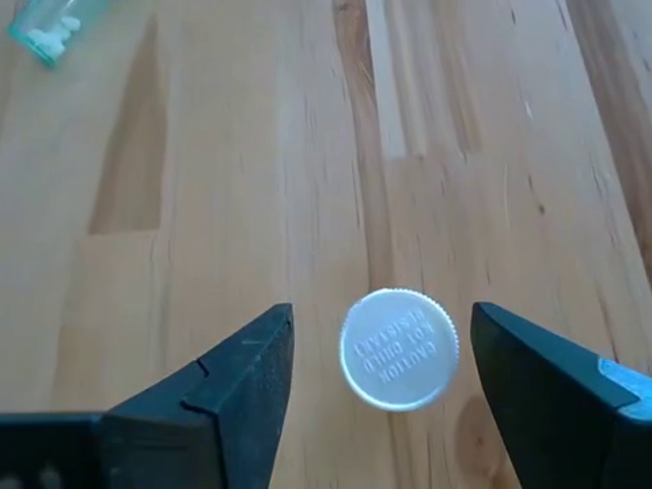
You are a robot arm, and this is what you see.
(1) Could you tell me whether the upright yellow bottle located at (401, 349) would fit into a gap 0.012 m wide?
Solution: no
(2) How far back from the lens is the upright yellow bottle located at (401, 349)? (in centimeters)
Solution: 9.5
